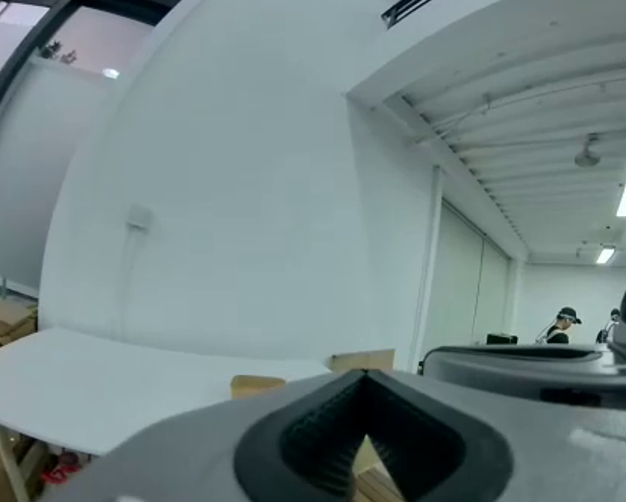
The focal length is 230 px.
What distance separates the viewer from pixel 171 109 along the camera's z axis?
882 millimetres

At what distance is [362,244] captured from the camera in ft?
4.56

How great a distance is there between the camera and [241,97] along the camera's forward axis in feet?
3.36

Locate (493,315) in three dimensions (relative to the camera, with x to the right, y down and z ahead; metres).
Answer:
(2.991, 1.102, 2.984)

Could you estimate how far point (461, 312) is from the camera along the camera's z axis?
2.38m

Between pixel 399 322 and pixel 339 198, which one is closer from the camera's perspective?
pixel 339 198

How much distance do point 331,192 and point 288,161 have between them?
0.30m

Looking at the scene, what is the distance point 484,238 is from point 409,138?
2181 millimetres

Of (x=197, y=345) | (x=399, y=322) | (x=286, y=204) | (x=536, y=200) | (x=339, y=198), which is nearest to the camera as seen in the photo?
(x=197, y=345)

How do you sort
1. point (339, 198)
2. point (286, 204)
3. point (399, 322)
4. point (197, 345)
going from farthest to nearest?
point (399, 322), point (339, 198), point (286, 204), point (197, 345)

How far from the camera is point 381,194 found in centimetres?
147.6

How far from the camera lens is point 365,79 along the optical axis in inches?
46.05

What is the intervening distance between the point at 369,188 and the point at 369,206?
122mm

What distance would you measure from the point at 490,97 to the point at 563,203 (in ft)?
6.19

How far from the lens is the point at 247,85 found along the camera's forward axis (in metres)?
1.03

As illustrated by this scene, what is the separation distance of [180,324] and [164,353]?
0.15 meters

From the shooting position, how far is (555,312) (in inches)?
111.56

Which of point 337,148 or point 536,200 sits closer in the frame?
point 337,148

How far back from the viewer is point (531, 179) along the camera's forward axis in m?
1.63

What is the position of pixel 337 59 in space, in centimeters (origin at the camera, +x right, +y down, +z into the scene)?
(11.1, -129.6, 128.3)

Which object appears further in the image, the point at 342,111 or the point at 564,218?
the point at 564,218

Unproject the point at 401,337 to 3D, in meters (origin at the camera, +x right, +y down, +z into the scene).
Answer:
(0.659, 0.674, 1.580)

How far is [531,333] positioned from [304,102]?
530.2 cm
